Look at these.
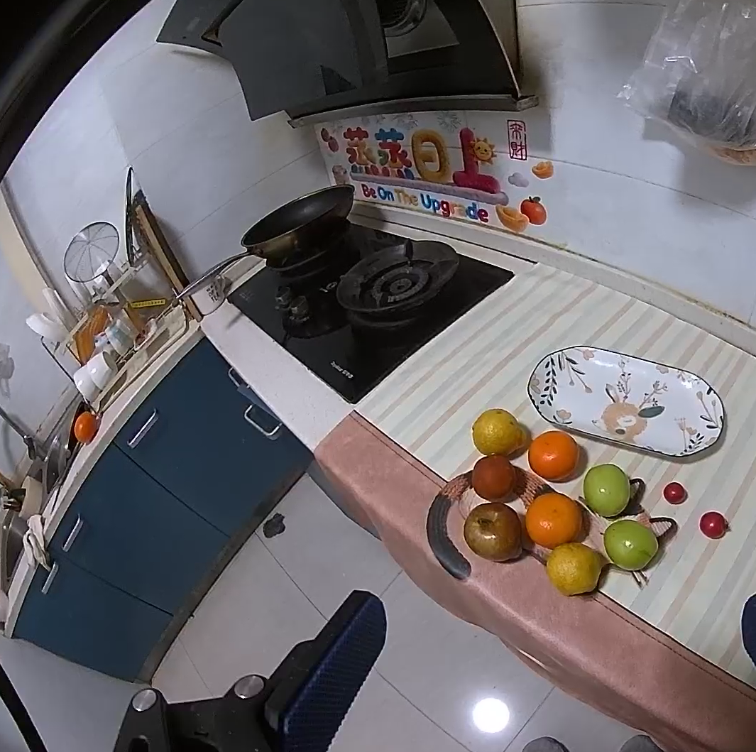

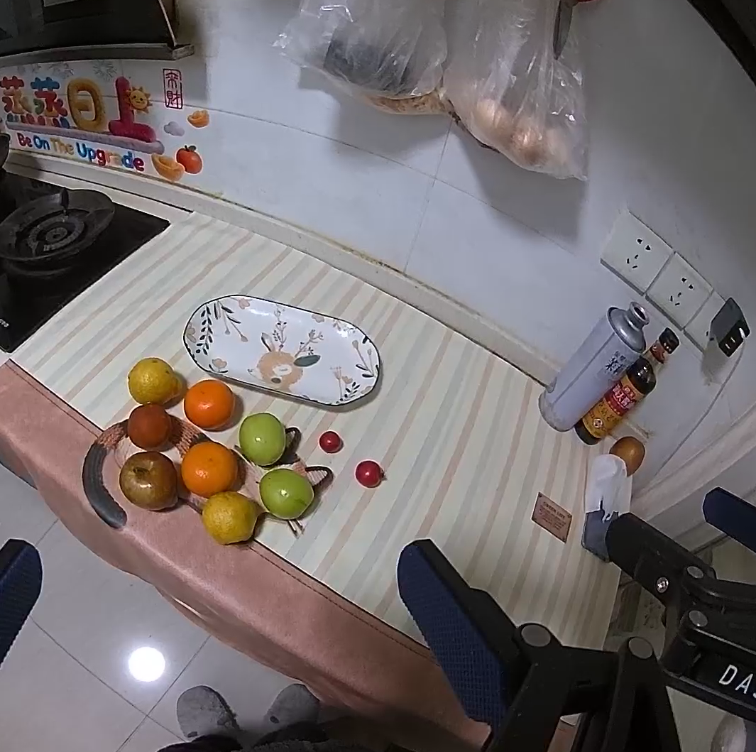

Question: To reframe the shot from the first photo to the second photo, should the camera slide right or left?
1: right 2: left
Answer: 1

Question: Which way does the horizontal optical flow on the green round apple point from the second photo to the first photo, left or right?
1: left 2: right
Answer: 2

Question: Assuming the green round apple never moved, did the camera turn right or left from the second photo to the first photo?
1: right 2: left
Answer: 2

